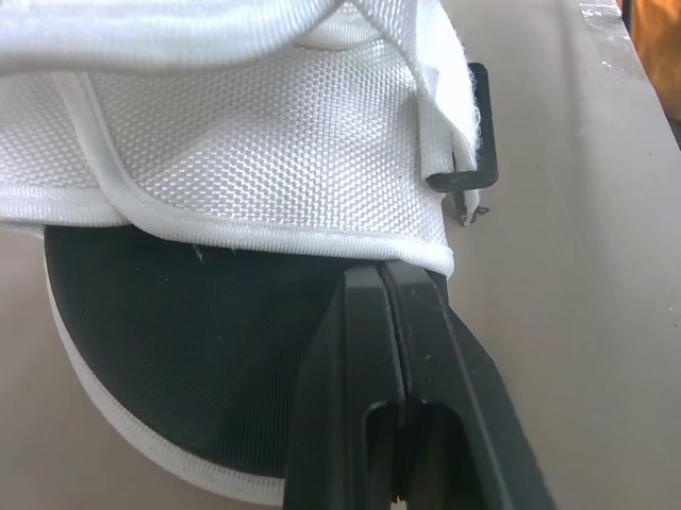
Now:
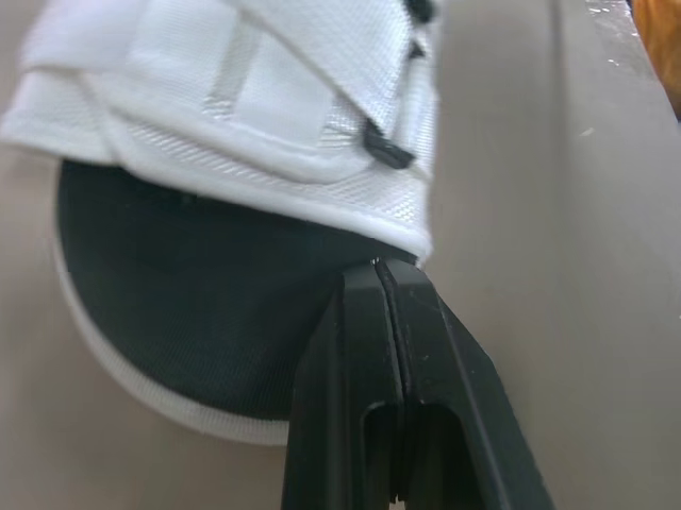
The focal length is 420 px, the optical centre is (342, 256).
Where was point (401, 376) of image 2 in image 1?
[403, 378]
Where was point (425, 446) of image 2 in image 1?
[425, 447]
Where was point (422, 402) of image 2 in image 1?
on the gripper
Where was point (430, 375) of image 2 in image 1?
on the gripper
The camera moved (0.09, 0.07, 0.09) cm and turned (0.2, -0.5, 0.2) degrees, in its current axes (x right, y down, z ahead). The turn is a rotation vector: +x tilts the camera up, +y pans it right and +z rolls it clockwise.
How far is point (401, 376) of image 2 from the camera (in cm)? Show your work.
Same point in image 1: (403, 378)
Lens distortion: small
Corrected for the turn = (403, 378) rotated by (-0.2, 0.5, -0.2) degrees = (407, 380)
Disparity in x = 407 − 401 = 6 px, too small to triangulate
Estimated depth ≈ 5.8 cm
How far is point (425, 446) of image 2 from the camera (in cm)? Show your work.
Same point in image 1: (425, 447)
Lens distortion: small
Corrected for the turn = (425, 447) rotated by (-0.2, 0.5, -0.2) degrees = (430, 449)
Disparity in x = 430 − 425 = 5 px, too small to triangulate
Estimated depth ≈ 5.7 cm
